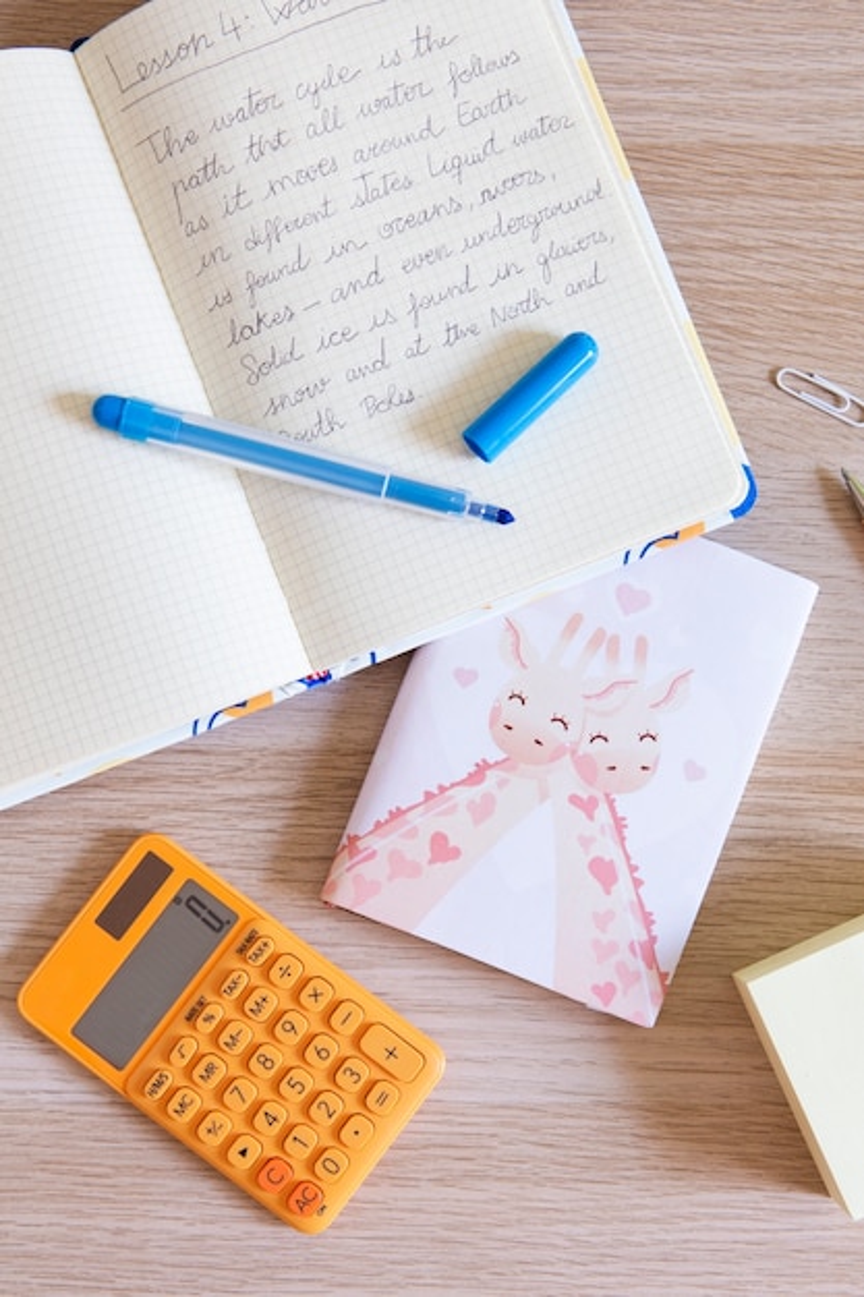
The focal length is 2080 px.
* **the blue pen barrel at (x=284, y=456) length estimate:** 135 mm
* **measured distance the orange calculator at (x=231, y=1034) to the blue marker cap at (x=531, y=396):** 225 mm
* **object width the blue pen barrel at (x=284, y=456):** 11 mm
* **the blue marker cap tip-to-tip length:** 51 mm
* **the calculator display screen overall length:** 63 mm
* **the giraffe greeting card grip opening:** 120 mm
* **the blue marker cap breadth:** 12 mm
* **breadth of the orange calculator:** 73 mm
